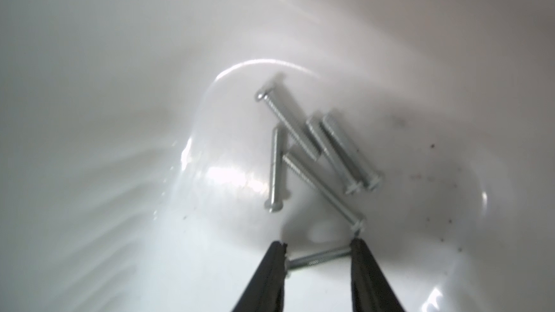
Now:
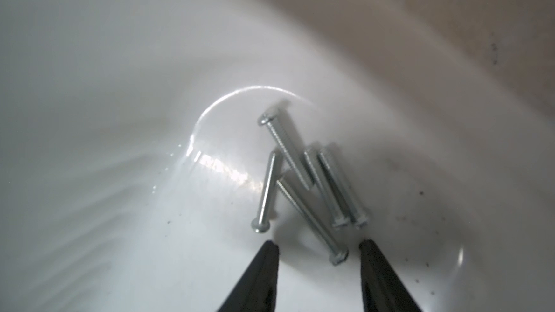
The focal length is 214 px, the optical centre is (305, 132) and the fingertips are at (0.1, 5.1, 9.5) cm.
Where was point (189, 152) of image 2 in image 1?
[193, 141]
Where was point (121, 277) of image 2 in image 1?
[147, 279]
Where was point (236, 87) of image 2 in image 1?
[229, 65]
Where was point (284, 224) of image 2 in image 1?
[297, 200]
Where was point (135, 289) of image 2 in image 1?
[162, 289]
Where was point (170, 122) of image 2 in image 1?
[171, 113]
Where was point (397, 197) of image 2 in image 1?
[408, 154]
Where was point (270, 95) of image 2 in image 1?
[265, 70]
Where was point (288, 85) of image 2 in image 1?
[281, 56]
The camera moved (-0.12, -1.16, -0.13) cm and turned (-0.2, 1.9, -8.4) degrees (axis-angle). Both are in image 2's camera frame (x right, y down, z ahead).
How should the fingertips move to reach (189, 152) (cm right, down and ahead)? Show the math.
In image 1: (193, 141)
Lens distortion: small
With the camera's turn undone = (193, 141) rotated by (0.2, -1.9, 8.4) degrees = (184, 123)
Shift in y = 123 - 152 = -29 px
Pixels from centre = 123 - 132 = -9 px
Depth = (focal length × move down - pixels from centre × move ahead) / shift = (214 × (-1.16) - (-9) × (-0.13)) / (-29) = (-248.24 - 1.17) / (-29) = -249.41 / (-29) = 8.6 cm
Right of the camera = (x - centre x) × depth / focal length = (189 - 305) × 8.6 / 214 = -4.7 cm
Down from the camera = (y - centre y) × depth / focal length = (152 - 132) × 8.6 / 214 = 0.8 cm
From the fingertips = (right, down, depth) - fingertips = (-4.7, 0.8, 8.6) - (0.1, 5.1, 9.5) = (-4.8, -4.3, -0.9) cm
Between the fingers? no
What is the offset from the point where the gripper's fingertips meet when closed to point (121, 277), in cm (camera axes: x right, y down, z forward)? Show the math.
In image 1: (147, 279)
Lens distortion: small
With the camera's turn undone = (147, 279) rotated by (0.2, -1.9, 8.4) degrees = (116, 256)
Shift in y = 256 - 277 = -21 px
Pixels from centre = 256 - 132 = 124 px
Depth = (focal length × move down - pixels from centre × move ahead) / shift = (214 × (-1.16) - 124 × (-0.13)) / (-21) = (-248.24 - (-16.12)) / (-21) = -232.12 / (-21) = 11.1 cm
Right of the camera ≈ -9.6 cm
Down from the camera ≈ 7.0 cm
From the fingertips = (right, down, depth) - fingertips = (-9.6, 7.0, 11.1) - (0.1, 5.1, 9.5) = (-9.7, 1.9, 1.6) cm
Between the fingers? no
